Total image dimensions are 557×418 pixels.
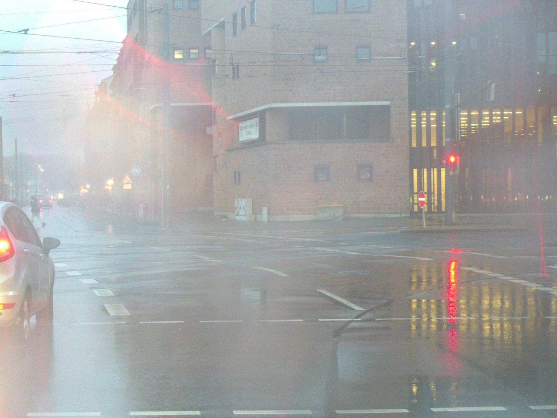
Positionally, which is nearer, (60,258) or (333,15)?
(60,258)

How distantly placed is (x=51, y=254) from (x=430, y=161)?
5678cm

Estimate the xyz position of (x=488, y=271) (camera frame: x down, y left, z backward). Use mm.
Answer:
(1163, -3952, -22465)

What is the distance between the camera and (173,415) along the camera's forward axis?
324 inches

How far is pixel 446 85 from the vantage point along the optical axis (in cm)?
6604

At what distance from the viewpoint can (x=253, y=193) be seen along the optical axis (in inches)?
2907

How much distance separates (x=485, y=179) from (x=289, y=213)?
11.0m

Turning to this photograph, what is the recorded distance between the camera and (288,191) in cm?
6688

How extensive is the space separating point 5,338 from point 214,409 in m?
3.21

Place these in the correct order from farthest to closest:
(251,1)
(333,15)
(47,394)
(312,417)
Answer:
(251,1) > (333,15) > (47,394) > (312,417)

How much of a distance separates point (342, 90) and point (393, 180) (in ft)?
18.9

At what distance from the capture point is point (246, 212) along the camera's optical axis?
73.8 m

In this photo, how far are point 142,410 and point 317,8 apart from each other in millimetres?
59435

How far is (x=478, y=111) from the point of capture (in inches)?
2551

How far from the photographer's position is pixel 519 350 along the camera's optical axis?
4229cm

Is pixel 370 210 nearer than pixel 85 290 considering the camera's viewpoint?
No

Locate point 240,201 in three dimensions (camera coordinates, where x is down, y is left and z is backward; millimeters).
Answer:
(-504, 2529, -78182)

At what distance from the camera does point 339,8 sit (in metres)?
76.2

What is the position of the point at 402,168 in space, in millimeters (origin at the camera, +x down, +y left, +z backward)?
(-2250, -6891, -66447)

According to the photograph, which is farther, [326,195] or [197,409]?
[326,195]

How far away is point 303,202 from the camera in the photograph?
6678cm

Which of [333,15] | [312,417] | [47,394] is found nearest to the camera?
[312,417]

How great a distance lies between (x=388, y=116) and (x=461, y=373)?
58.9 meters
